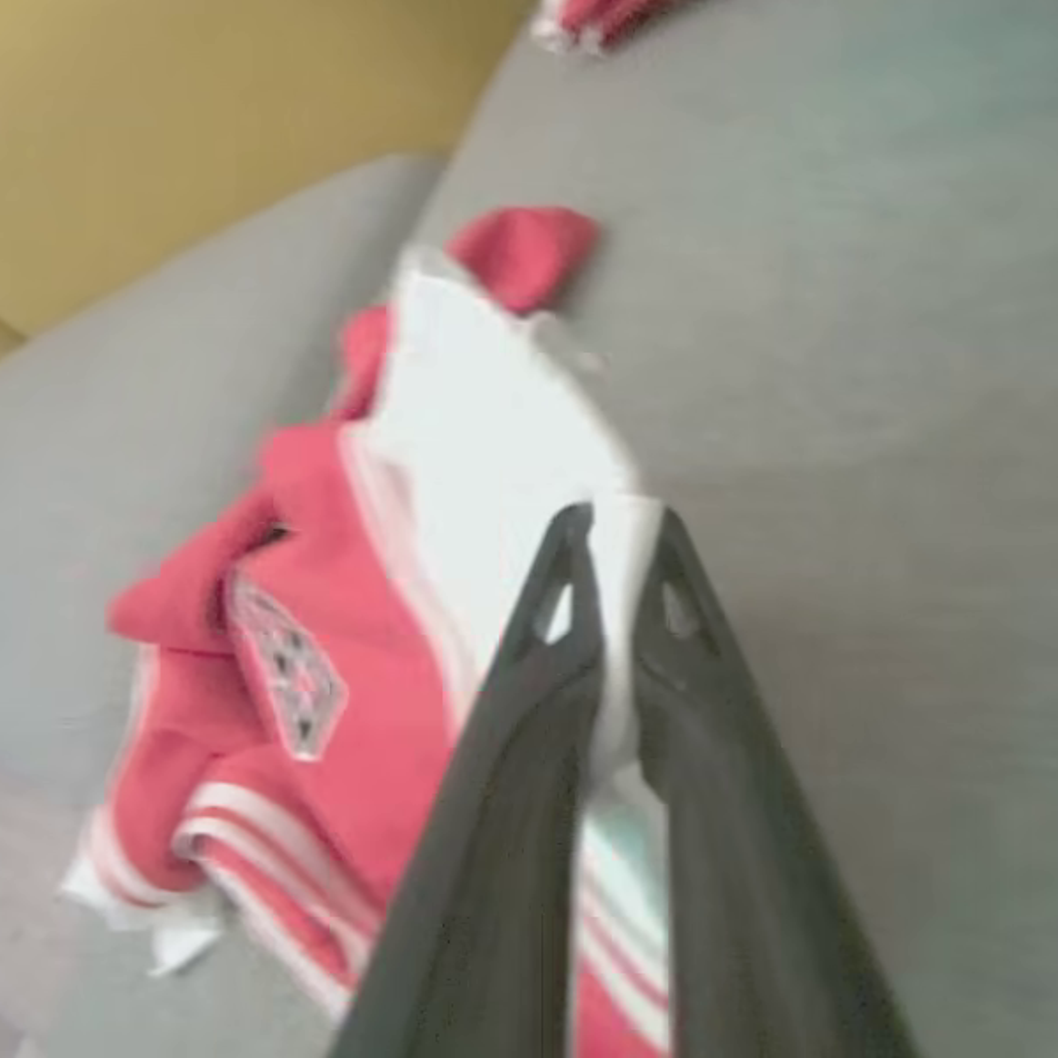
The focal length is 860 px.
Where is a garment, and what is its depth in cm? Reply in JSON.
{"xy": [309, 623], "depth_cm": 23.8}
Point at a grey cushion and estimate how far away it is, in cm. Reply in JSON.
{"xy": [83, 461], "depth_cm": 69.2}
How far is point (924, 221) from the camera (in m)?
0.27
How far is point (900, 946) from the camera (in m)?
0.17
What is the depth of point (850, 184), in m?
0.30
